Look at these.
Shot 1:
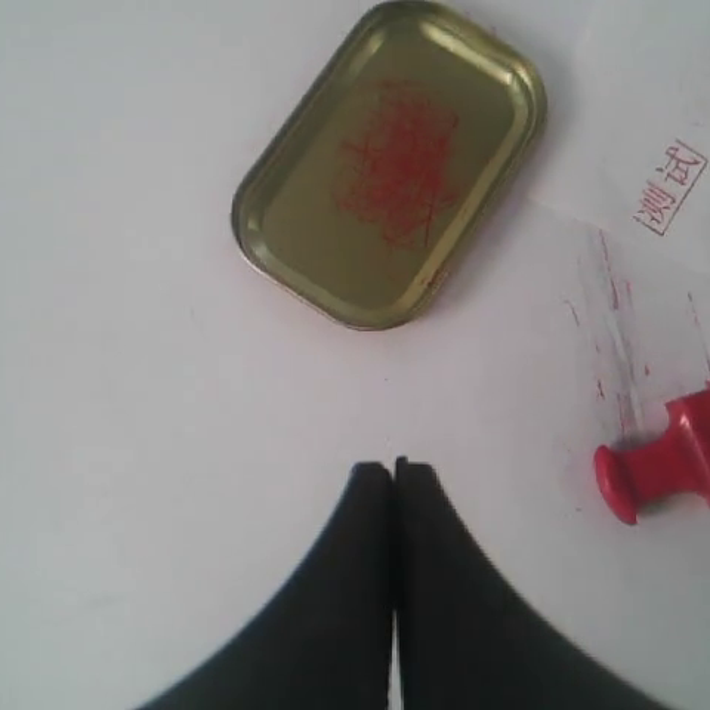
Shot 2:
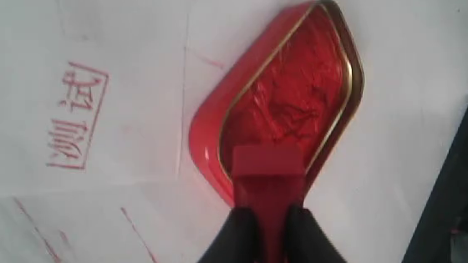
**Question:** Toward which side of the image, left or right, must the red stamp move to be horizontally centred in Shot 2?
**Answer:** right

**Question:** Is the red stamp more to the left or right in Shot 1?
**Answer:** right

